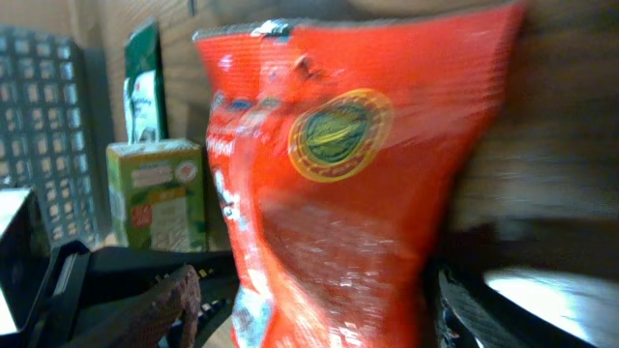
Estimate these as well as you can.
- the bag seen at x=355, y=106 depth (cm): 9.4
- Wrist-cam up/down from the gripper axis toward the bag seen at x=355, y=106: up
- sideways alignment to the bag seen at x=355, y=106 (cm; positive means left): -1.5
